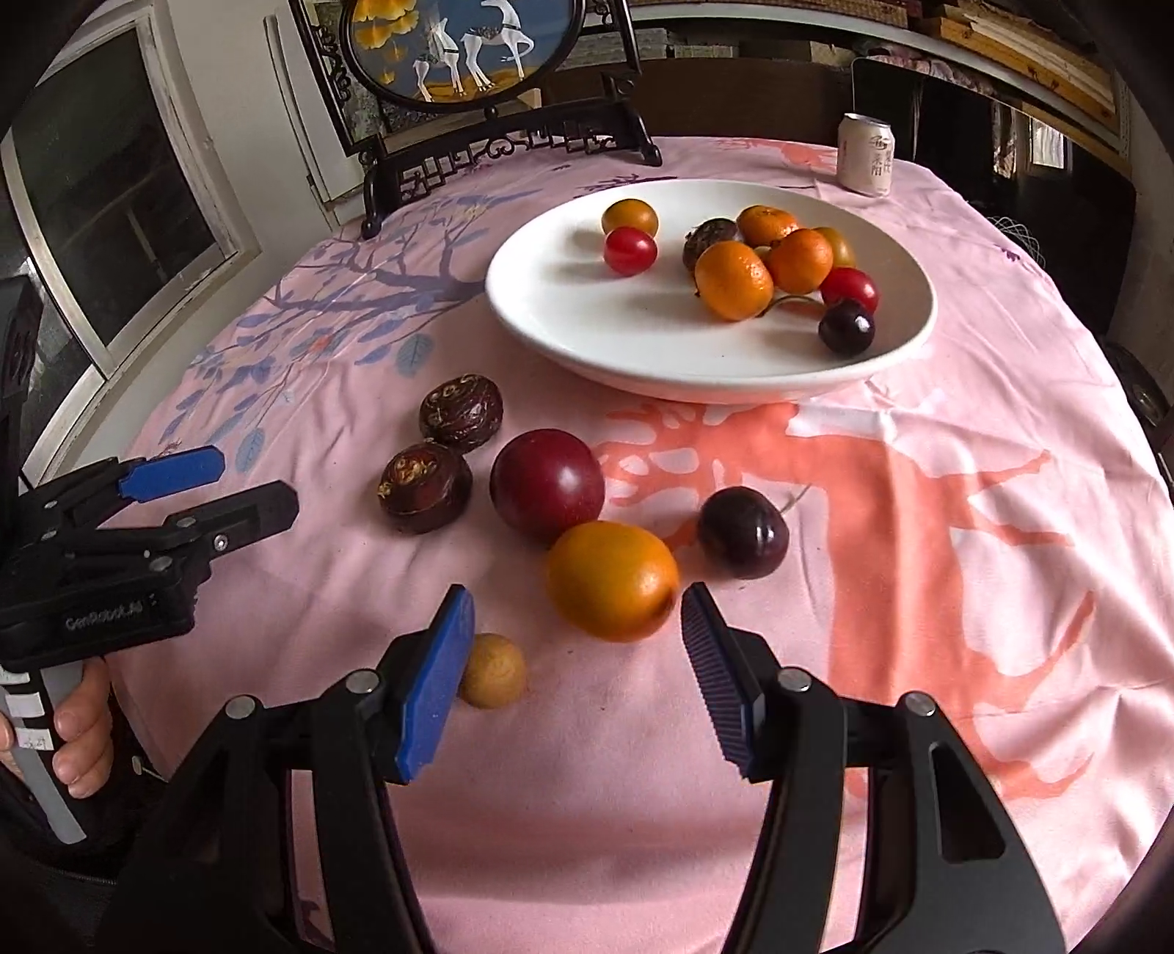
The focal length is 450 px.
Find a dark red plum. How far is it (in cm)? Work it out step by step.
Location: (547, 483)
Edge pixels: (497, 512), (594, 456)
Apparent span = √((594 - 497)² + (512 - 456)²) = 112 px
True span ≈ 3.8 cm
Distance from the camera = focal length · true span / apparent span = 450 · 3.8 / 112 = 15.3 cm
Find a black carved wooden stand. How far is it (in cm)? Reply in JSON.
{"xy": [491, 128], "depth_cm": 44.8}
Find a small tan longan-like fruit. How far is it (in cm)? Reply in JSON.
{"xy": [493, 671], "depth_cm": 12.0}
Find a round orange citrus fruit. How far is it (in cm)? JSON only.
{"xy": [613, 579], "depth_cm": 12.1}
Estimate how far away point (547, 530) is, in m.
0.148
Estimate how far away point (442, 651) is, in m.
0.091
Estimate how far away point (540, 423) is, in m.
0.200
